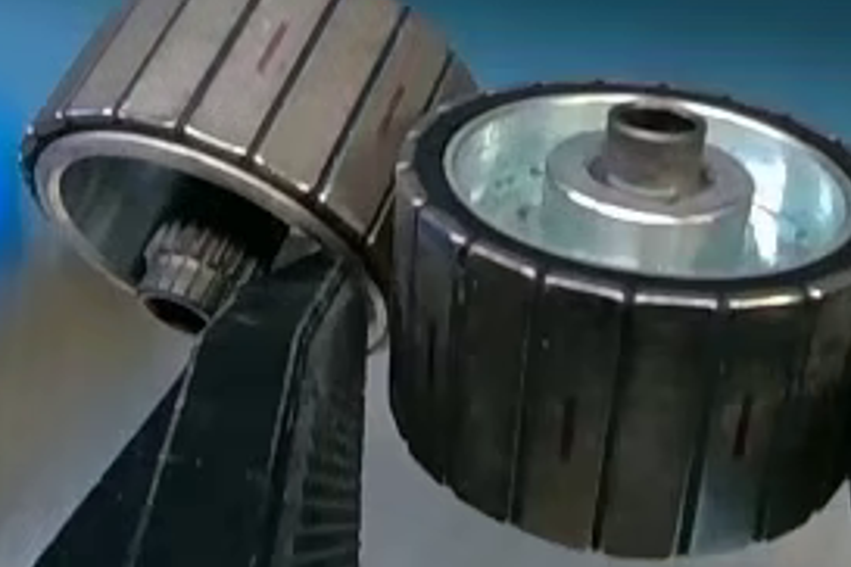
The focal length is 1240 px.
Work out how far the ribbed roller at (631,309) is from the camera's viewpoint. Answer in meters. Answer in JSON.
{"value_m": 0.077}
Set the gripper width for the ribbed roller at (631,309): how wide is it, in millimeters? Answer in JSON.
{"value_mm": 32}
